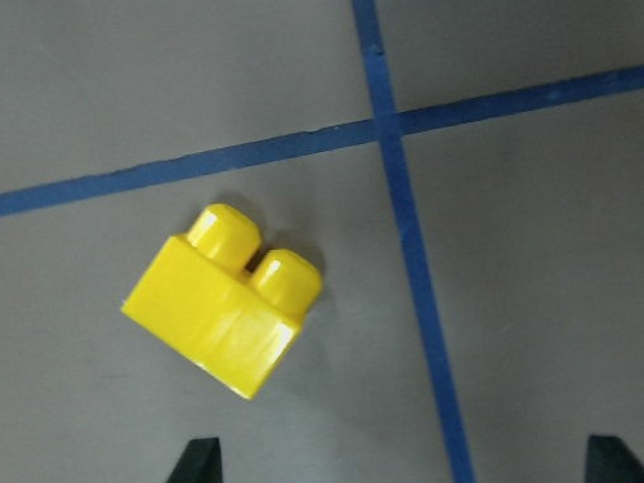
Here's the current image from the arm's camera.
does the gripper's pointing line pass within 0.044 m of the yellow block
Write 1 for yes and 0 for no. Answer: 0
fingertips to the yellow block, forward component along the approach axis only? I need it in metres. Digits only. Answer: 0.075
